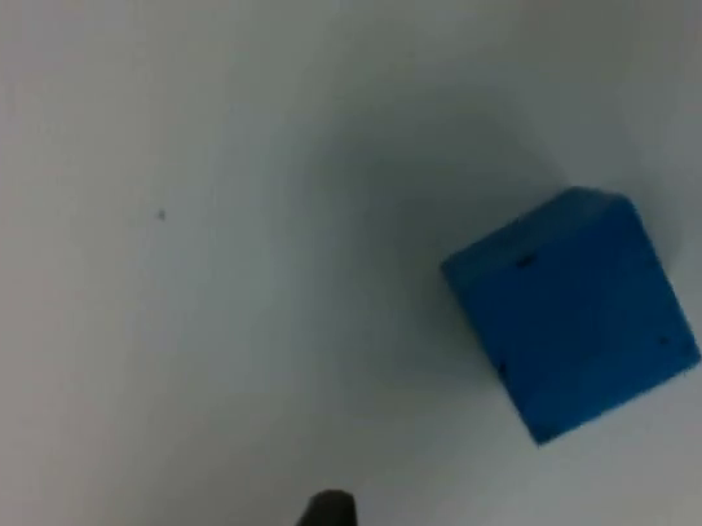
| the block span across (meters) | 0.05 |
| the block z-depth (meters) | 0.20 |
